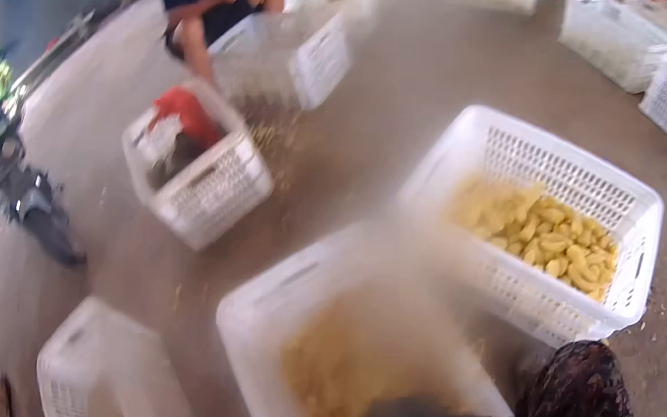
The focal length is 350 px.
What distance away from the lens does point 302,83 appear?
48.64 inches

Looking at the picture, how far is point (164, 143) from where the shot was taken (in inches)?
48.10

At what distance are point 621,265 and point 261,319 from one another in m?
0.81

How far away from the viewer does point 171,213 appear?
0.91m

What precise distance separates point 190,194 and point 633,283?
1.08 meters

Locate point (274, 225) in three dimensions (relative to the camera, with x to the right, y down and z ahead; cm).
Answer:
(-18.9, 5.2, 111.7)

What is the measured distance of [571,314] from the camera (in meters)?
0.54

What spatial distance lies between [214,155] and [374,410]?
735 millimetres

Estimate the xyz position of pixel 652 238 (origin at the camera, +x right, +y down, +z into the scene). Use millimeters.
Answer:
(632, 32, 488)

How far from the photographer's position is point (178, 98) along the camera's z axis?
117.6cm

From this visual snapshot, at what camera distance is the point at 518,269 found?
1.974 feet

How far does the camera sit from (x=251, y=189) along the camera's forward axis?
1.05 m

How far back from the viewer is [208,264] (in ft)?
3.30

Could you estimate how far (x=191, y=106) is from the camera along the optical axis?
120.2 centimetres

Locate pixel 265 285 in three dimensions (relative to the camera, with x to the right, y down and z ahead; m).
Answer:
(-0.135, 0.147, 0.670)
